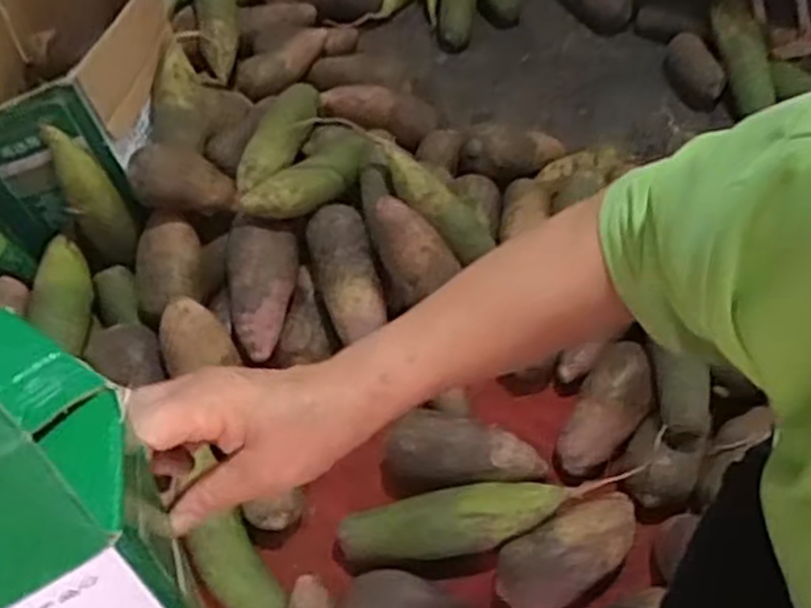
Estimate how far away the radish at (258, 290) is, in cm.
89.1
